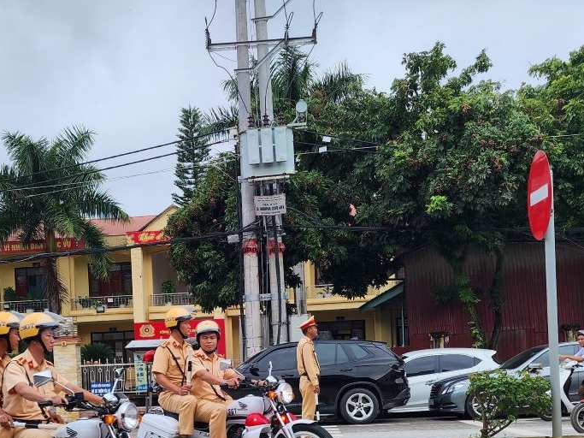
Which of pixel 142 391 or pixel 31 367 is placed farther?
pixel 142 391

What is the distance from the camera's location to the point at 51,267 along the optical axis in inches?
1497

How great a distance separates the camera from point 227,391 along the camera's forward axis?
10.9m

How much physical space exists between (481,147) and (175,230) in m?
9.46

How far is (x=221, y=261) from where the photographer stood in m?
29.8

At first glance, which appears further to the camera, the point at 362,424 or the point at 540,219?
the point at 362,424

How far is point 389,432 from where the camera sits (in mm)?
15684

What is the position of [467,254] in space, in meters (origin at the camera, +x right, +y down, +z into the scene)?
(4.76, 0.99, 29.18)

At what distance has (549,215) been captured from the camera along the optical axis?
1044 centimetres

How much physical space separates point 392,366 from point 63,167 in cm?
2042

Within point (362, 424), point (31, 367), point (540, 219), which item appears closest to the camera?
point (31, 367)

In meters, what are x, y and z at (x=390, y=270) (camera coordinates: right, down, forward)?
(2.85, 1.53, 30.96)

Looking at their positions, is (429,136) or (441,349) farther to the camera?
(429,136)

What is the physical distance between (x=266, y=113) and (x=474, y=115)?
645 cm

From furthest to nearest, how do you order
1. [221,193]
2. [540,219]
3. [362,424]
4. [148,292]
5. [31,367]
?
1. [148,292]
2. [221,193]
3. [362,424]
4. [540,219]
5. [31,367]

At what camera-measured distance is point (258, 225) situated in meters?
21.7

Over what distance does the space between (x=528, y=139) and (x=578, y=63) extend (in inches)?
162

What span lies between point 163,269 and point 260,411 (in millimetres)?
35362

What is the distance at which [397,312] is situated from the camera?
4242 cm

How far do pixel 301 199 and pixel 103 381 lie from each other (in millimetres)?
7055

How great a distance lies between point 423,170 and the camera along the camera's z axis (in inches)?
1014

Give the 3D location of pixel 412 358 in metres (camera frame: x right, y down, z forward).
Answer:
(2.25, 2.63, 19.91)

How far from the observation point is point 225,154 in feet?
96.7
